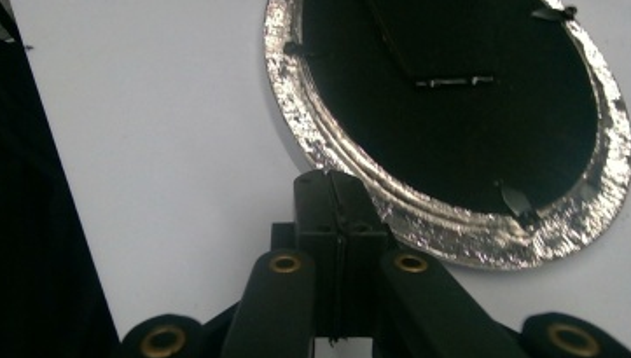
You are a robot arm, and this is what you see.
Which one is more in the foreground, pixel (346,201) or pixel (104,37)? Tell me briefly.
=> pixel (346,201)
Does pixel (86,234) lie beyond 2.7 inches of the camera?
=> yep
which one closer to camera, pixel (603,208) or pixel (226,28)? Tell me briefly.
=> pixel (603,208)
What's the range from the camera to pixel (112,306) (inches)? Tell me briefly.
=> About 3.8 inches from the camera.
Tell me the distance from the camera to pixel (388,46). (in inches) Tell me briefly.
=> Depth: 5.6 inches.
